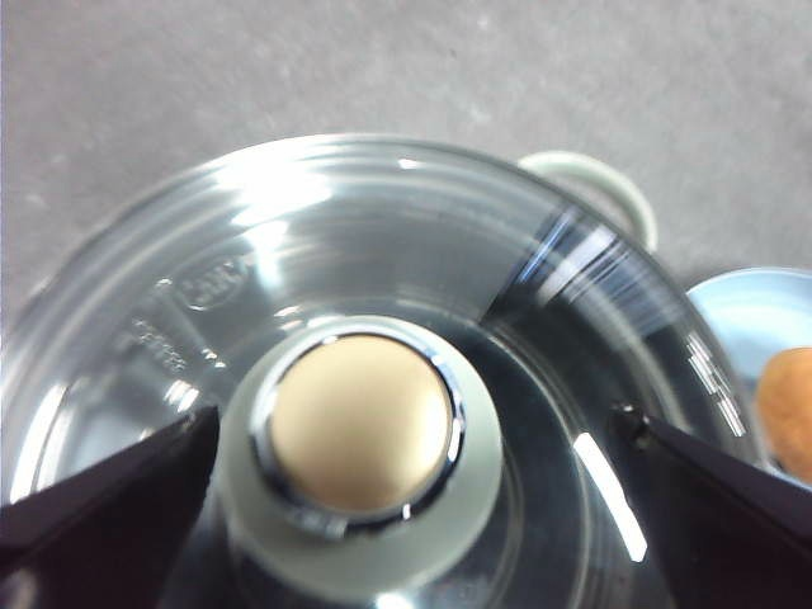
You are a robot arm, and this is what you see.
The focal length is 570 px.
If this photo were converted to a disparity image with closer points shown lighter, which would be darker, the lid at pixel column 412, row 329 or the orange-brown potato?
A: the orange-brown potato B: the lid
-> A
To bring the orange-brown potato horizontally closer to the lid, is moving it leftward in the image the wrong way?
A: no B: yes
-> A
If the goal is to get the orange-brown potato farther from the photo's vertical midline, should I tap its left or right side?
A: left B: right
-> A
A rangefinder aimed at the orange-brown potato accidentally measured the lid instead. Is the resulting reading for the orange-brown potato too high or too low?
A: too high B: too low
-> B
